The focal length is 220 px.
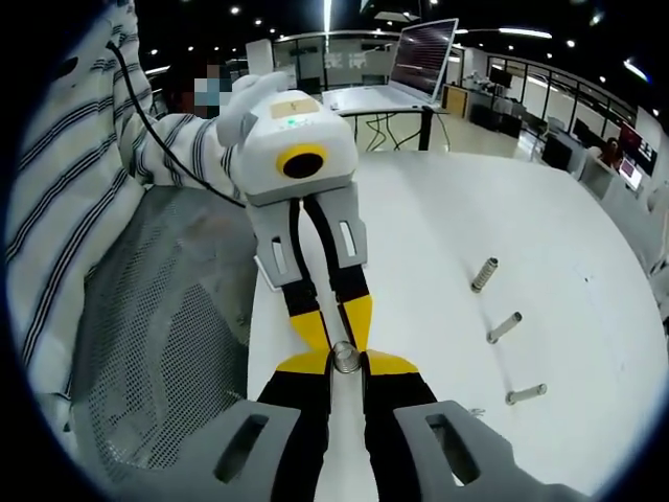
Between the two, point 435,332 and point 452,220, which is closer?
point 435,332

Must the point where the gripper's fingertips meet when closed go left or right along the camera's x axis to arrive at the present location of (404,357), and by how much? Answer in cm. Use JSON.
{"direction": "right", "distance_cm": 5.9}

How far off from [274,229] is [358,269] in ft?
0.211

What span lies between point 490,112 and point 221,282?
205.79 inches

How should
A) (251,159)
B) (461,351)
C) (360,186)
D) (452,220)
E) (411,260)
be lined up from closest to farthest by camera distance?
(251,159) < (461,351) < (411,260) < (452,220) < (360,186)

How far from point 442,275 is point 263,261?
0.227 m

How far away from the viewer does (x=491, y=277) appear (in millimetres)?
262

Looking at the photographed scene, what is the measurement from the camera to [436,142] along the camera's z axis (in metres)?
2.501

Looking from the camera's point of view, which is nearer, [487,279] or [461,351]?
[461,351]

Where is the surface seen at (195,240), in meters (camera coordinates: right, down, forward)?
(-0.201, -0.022, 0.253)

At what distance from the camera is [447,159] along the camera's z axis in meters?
0.511

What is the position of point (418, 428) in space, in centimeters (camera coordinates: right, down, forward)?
(2.1, 4.9, 4.6)

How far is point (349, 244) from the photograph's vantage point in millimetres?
155

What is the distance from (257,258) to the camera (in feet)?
0.474

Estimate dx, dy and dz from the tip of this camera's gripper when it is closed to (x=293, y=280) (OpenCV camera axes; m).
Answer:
(-0.037, -0.045, 0.019)

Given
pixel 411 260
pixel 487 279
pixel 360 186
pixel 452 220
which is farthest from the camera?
pixel 360 186

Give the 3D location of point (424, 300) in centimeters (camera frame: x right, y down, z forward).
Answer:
(9.8, 5.4, 25.1)

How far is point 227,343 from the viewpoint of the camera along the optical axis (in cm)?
23.2

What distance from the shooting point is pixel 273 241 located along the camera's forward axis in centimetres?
14.8

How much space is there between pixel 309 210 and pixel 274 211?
30mm

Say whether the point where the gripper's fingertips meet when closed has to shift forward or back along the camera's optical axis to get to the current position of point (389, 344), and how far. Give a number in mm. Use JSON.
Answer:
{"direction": "forward", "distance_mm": 94}

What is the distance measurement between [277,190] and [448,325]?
22.4 cm

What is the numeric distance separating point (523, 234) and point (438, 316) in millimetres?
263

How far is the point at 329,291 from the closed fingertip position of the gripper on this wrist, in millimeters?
146

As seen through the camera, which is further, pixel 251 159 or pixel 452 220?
pixel 452 220

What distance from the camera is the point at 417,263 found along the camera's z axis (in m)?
0.289

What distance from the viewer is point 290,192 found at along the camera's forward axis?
0.461 ft
